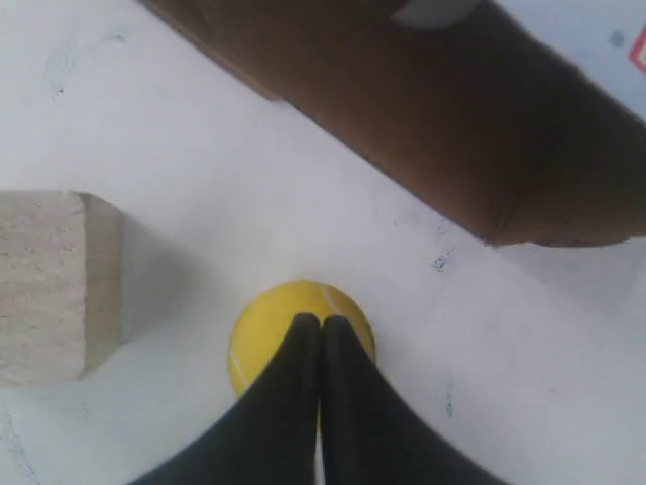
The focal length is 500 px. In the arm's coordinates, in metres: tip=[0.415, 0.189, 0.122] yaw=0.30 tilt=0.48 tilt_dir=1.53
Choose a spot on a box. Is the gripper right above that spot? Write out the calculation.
Box: pixel (467, 111)
Spot straight below the gripper: (273, 312)
Error right in the image ≈ 0.093 m
Error up in the image ≈ 0.100 m
Image right, in the arm's axes = (cos(yaw), sin(yaw)) = (cos(0.30), sin(0.30)) = (0.955, 0.296)
Image up, in the arm's axes = (-sin(yaw), cos(yaw)) = (-0.296, 0.955)
Move = error right * image right + error up * image up = 0.093 * (0.955, 0.296) + 0.100 * (-0.296, 0.955) = (0.059, 0.123) m
New position = tip + move = (0.415, 0.189) + (0.059, 0.123) = (0.474, 0.312) m
Distance to move = sqrt(0.059^2 + 0.123^2) = 0.136 m
Lined up (within 0.02 m)? 0.136 >= 0.02, so no
